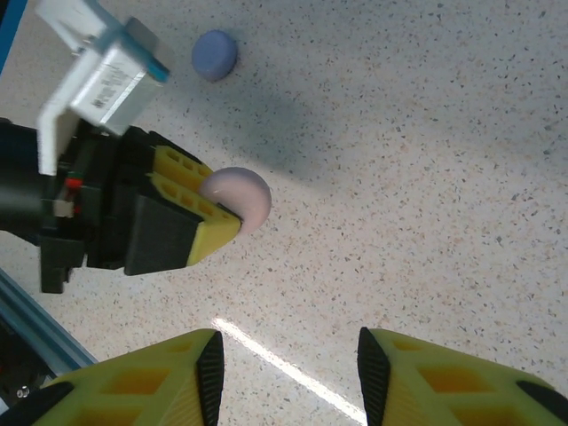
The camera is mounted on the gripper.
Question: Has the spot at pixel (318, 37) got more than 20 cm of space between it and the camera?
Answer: Yes

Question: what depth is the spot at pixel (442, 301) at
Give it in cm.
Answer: Approximately 25.4 cm

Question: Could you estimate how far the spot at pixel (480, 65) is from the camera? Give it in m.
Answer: Approximately 0.262 m

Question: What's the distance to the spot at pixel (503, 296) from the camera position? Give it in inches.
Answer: Approximately 9.4 in

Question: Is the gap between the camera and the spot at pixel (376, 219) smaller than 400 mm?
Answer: Yes

